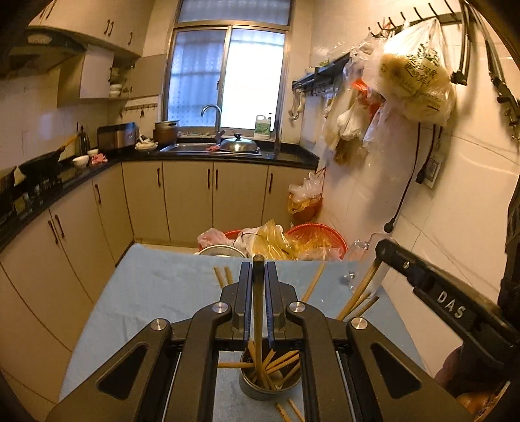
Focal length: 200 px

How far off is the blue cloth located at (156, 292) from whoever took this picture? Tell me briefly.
36.8 cm.

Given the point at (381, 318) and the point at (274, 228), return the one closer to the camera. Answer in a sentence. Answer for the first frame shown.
It looks like the point at (381, 318) is nearer.

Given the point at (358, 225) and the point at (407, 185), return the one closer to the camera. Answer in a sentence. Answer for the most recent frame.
That's the point at (407, 185).

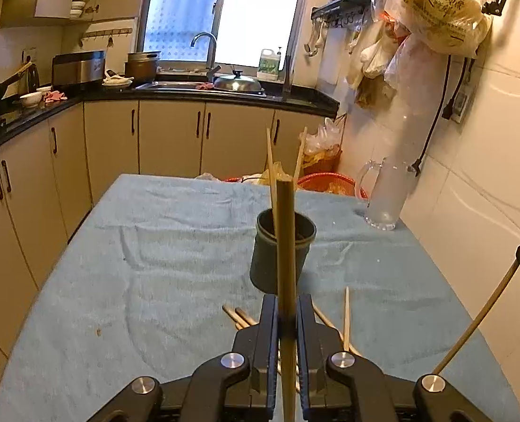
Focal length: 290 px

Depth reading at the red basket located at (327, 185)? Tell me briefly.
110.0 cm.

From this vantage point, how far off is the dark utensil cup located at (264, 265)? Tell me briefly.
Maybe 38.9 cm.

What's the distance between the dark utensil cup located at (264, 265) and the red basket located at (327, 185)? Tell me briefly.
Approximately 77.6 cm.

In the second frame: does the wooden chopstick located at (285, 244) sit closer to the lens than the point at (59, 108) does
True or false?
True

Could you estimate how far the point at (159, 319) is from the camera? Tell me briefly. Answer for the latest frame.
Approximately 33.6 cm.

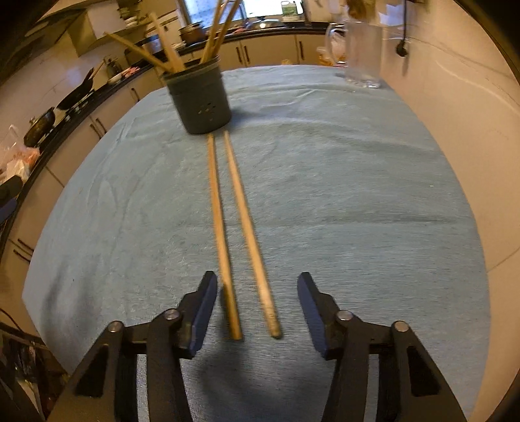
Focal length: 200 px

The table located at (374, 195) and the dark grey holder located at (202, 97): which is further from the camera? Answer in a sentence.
The dark grey holder sits farther back.

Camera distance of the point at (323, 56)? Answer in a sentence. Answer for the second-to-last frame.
Its depth is about 166.1 cm.

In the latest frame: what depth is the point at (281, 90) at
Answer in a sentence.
The depth is 29.6 cm.

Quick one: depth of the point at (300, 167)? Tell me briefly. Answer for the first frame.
Looks like 131.2 cm.

